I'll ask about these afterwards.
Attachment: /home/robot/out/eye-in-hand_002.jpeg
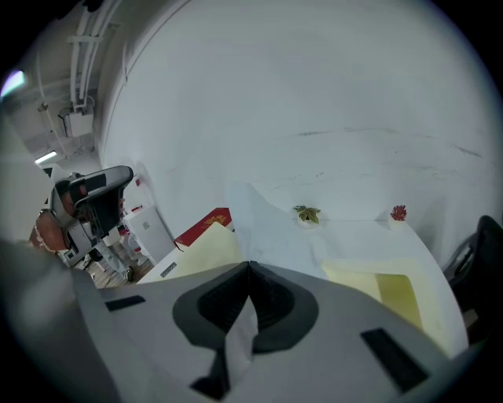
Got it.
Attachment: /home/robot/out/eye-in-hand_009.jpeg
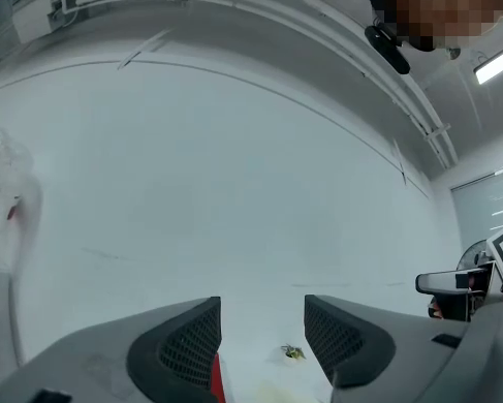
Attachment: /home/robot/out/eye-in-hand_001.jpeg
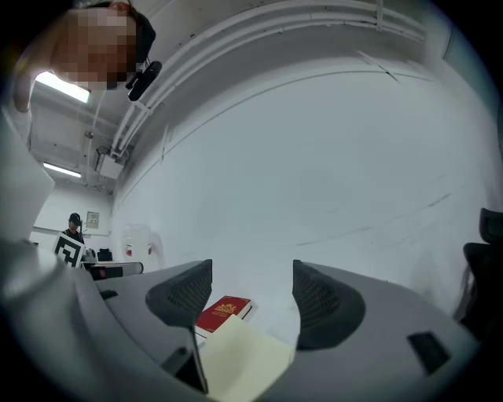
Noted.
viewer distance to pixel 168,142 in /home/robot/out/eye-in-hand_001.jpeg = 124 cm
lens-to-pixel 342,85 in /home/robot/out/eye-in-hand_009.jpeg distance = 147 cm
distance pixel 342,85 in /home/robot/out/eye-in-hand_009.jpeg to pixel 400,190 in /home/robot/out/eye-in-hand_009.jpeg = 136 cm
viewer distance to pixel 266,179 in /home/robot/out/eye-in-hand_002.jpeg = 43 cm
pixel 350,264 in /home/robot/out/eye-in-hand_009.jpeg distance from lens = 64 cm
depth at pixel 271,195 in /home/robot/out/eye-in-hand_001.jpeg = 56 cm
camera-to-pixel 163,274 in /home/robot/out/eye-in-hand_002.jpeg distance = 17 cm
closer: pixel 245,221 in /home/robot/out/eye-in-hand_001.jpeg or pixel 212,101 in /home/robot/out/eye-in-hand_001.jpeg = pixel 245,221 in /home/robot/out/eye-in-hand_001.jpeg
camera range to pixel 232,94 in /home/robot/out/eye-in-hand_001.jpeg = 94 cm
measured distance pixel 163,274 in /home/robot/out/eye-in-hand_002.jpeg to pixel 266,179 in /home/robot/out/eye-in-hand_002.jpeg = 40 cm
